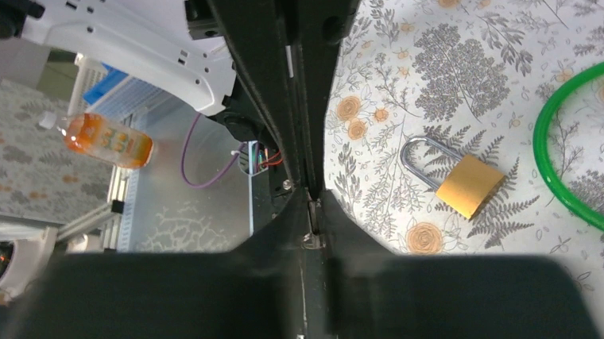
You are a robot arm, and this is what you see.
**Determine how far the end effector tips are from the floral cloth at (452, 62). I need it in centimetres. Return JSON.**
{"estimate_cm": 35.6}

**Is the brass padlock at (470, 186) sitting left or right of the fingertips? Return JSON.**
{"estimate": "right"}

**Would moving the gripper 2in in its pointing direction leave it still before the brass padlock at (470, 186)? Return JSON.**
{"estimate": true}

